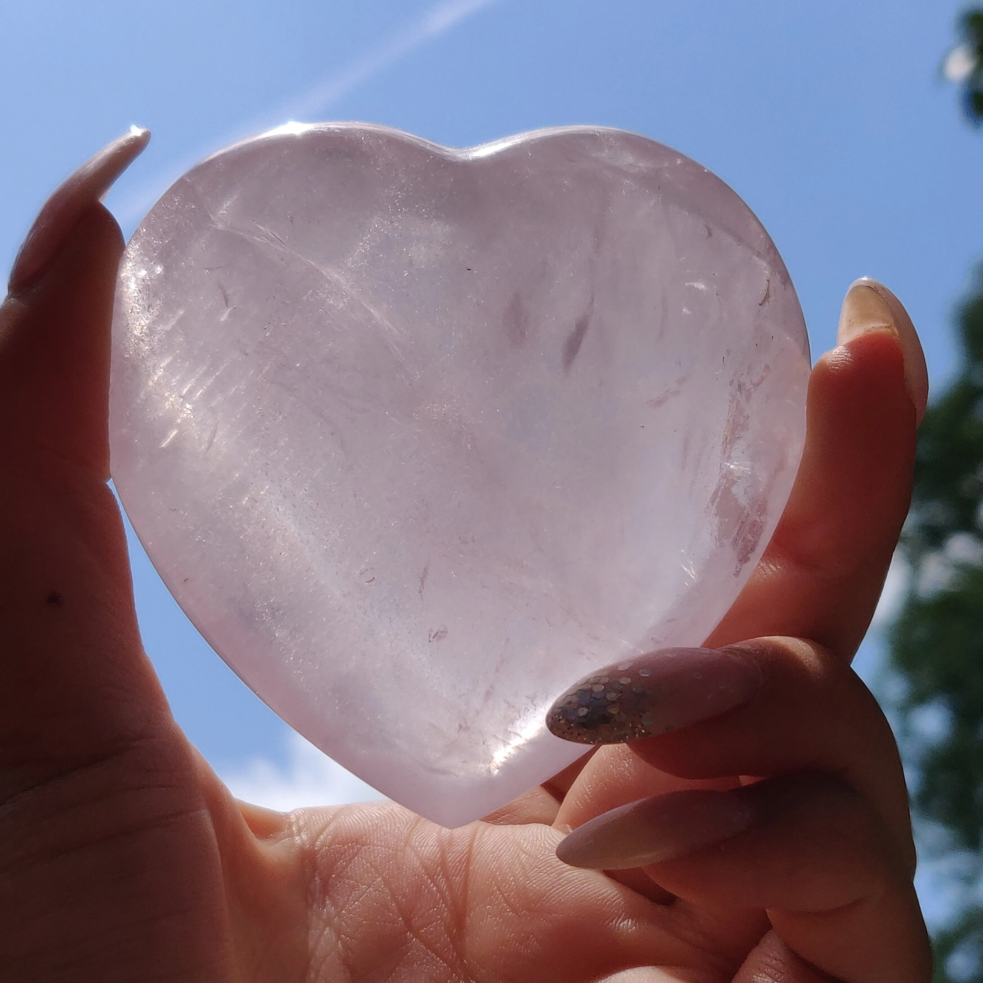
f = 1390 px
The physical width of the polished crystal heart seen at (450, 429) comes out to 3 inches.
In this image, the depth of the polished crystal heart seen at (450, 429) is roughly 7 inches.
